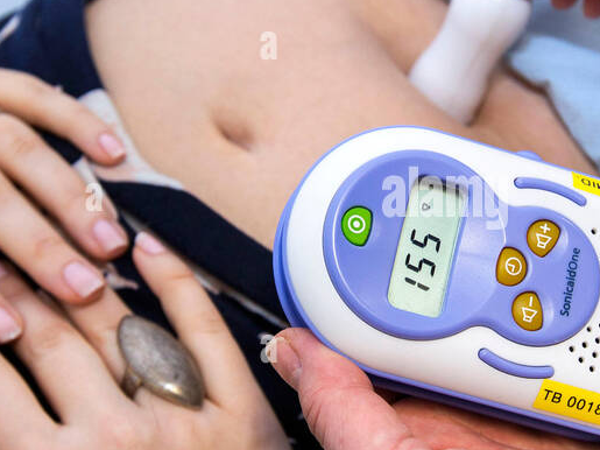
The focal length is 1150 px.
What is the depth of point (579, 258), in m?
0.329
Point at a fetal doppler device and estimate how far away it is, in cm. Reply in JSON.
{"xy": [519, 245], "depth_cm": 32.8}
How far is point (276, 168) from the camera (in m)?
0.404
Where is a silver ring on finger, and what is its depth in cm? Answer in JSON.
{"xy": [157, 363], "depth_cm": 36.5}
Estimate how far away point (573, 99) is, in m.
0.435
